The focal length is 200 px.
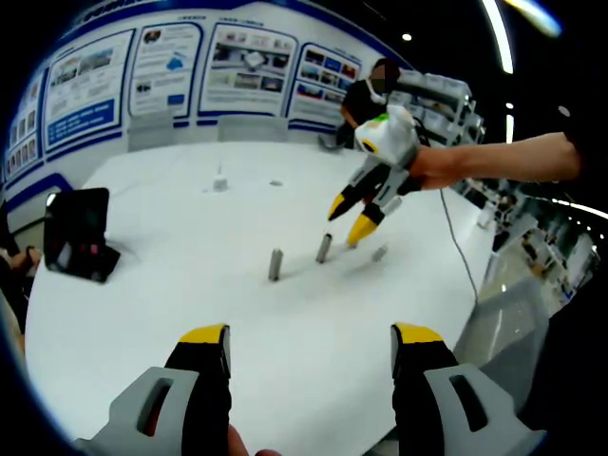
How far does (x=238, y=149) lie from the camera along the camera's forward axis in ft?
2.736

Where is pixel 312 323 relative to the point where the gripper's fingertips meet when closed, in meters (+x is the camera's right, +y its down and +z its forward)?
(0.003, 0.061, 0.132)

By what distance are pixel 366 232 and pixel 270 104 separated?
219.6 cm

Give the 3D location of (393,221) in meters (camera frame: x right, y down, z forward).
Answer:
(0.253, -0.032, 0.553)

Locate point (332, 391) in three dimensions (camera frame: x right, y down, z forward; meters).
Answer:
(0.029, 0.179, 0.174)

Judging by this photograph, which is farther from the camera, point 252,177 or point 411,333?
point 252,177

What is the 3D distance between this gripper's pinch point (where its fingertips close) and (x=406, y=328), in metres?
0.056

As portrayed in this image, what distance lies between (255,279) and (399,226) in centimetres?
43.1

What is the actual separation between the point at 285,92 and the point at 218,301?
7.644ft

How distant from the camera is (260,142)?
40.72 inches

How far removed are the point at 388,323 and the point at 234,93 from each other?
7.272ft

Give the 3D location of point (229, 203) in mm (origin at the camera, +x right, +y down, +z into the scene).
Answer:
(-180, -67, 439)

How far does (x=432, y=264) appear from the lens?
16.44 inches

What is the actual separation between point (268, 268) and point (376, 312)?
18.4cm

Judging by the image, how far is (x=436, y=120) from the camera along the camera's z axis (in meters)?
1.824

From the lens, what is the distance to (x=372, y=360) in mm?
214

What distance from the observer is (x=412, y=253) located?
0.439 m

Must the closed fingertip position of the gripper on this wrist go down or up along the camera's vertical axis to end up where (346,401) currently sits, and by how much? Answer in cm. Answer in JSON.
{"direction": "down", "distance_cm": 13.1}

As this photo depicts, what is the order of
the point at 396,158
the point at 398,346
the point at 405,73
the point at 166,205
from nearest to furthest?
the point at 398,346 < the point at 396,158 < the point at 166,205 < the point at 405,73

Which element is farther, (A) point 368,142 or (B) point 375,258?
(B) point 375,258

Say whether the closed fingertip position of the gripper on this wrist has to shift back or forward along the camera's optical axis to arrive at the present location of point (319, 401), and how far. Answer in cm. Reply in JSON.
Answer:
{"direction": "forward", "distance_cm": 4.7}

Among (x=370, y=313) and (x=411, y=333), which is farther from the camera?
(x=370, y=313)

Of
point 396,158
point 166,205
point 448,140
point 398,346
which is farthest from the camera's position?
point 448,140

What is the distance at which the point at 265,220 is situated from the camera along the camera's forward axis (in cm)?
41.7

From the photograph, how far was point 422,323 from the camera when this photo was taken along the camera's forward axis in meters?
0.272

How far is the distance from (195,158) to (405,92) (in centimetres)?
315.0

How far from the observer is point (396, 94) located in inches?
90.23
